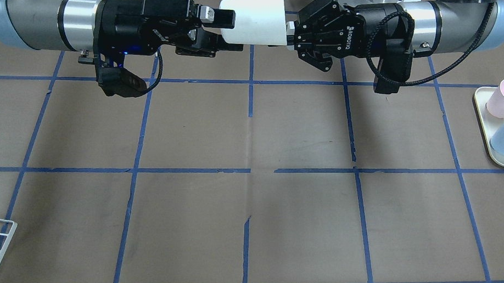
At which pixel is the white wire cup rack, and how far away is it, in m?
(3, 241), 0.746 m
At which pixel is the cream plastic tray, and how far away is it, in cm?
(488, 123), 93.9 cm
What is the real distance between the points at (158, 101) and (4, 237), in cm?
41.0
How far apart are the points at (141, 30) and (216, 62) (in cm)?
50.6
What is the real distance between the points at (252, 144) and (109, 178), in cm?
31.8
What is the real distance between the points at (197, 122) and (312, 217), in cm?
34.5
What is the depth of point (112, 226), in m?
0.778
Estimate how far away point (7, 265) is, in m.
0.734
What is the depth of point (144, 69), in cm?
97.6
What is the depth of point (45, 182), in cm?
82.1
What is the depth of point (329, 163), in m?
0.868
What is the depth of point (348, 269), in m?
0.758
